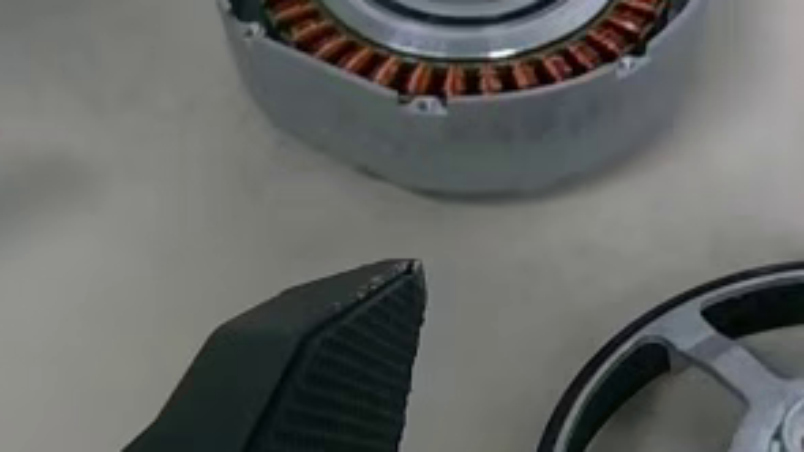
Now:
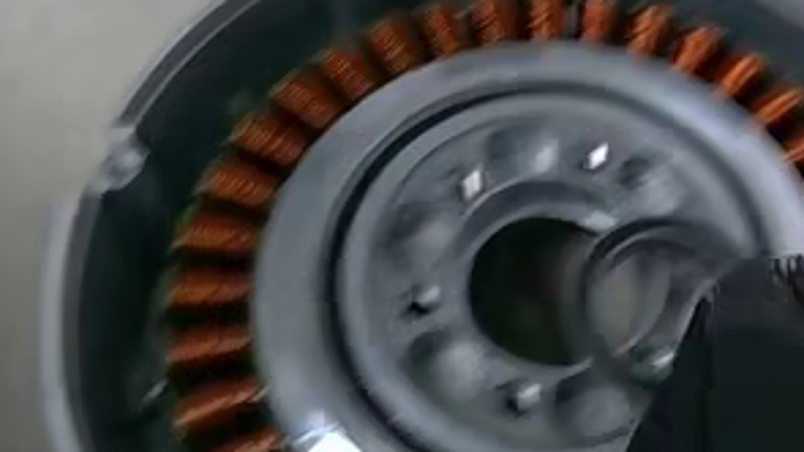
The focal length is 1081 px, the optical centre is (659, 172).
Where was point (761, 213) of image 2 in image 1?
out of view
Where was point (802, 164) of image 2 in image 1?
out of view
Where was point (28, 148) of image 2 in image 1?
out of view
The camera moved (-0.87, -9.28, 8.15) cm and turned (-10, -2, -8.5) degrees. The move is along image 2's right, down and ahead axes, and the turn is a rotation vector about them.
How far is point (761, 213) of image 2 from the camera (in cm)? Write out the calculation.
Same point in image 1: out of view, so can't triangulate
Depth: about 11.9 cm
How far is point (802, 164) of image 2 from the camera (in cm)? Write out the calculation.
Same point in image 1: out of view, so can't triangulate
Depth: about 12.5 cm
